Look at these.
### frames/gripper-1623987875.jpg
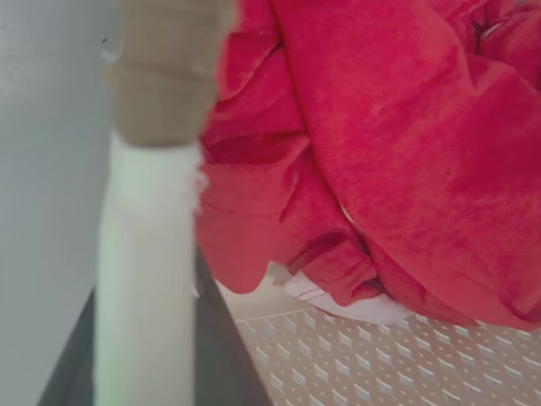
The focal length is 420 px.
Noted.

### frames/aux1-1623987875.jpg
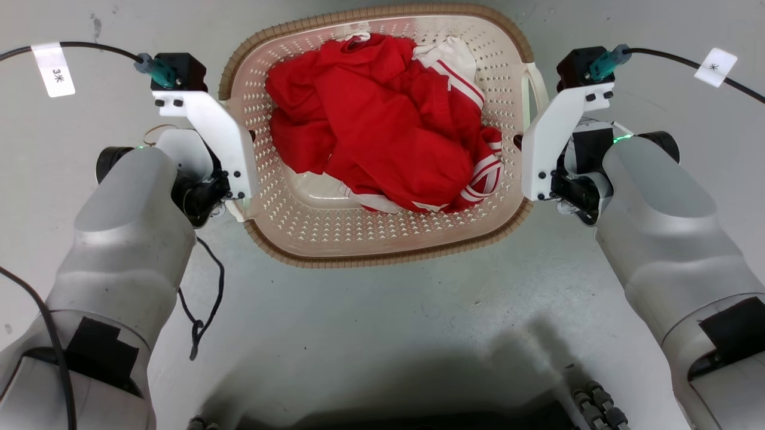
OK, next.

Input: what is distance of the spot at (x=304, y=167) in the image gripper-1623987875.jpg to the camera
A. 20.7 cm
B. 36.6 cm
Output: A. 20.7 cm
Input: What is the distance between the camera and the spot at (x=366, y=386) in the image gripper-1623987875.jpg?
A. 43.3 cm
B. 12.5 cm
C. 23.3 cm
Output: C. 23.3 cm
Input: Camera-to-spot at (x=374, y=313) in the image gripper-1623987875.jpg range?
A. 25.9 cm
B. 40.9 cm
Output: A. 25.9 cm
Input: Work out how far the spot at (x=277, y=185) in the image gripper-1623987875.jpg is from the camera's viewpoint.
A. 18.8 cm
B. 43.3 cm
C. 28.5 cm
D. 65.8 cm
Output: A. 18.8 cm
